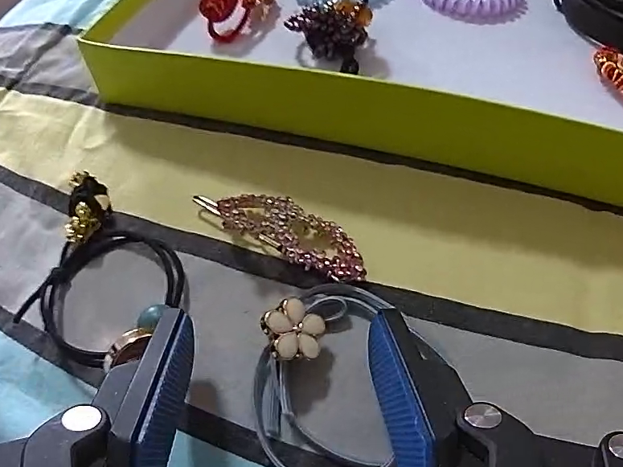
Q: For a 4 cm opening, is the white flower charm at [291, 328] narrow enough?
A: Yes.
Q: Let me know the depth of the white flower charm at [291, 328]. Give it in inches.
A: 4.8 in.
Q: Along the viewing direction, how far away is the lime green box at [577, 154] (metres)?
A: 0.125 m.
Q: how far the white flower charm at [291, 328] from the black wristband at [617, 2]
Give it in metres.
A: 0.221 m.
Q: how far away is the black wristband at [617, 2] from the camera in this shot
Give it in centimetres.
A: 18.9 cm.
